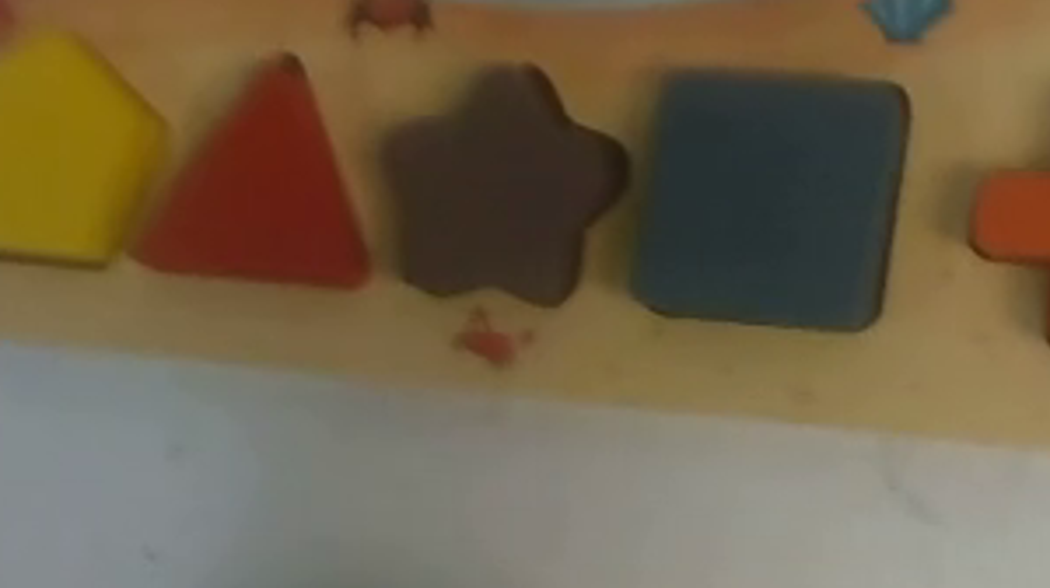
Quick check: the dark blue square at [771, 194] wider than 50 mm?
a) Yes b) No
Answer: b
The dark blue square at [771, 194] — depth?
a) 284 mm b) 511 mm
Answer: a
